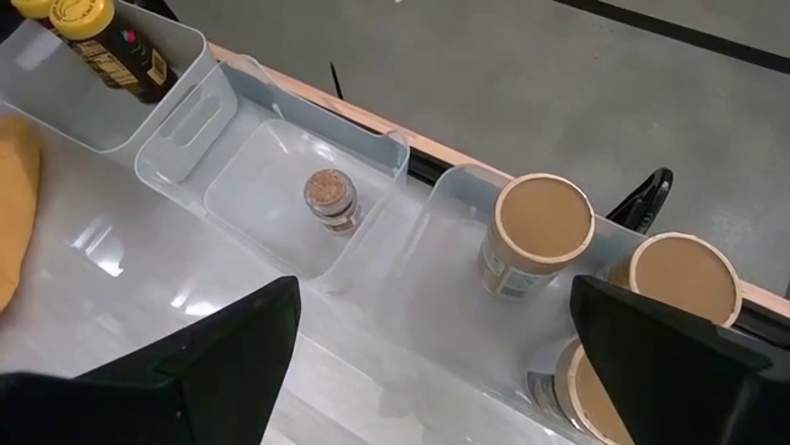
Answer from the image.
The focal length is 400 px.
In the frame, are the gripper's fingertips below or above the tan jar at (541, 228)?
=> below
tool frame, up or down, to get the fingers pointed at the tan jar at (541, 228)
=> down
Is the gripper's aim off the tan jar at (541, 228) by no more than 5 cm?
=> nope
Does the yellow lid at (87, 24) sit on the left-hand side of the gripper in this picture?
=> yep
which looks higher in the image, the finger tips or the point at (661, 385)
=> the finger tips
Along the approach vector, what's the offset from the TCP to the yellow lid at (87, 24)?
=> 0.291 m
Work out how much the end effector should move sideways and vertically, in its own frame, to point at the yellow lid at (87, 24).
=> 0.287 m left; 0.098 m up
